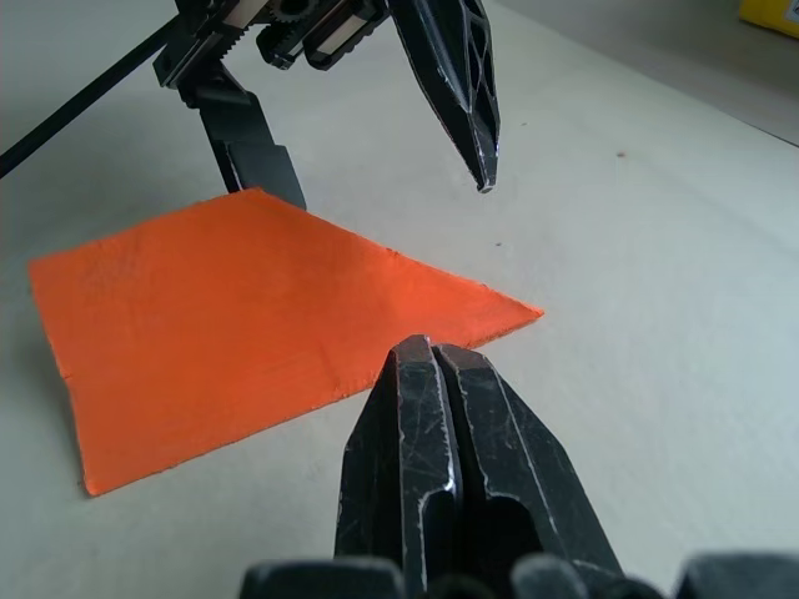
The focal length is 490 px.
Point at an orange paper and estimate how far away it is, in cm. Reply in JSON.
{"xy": [156, 327], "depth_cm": 12.7}
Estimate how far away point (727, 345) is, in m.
0.16
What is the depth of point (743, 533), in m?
0.12
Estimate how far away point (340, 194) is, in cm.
21.7
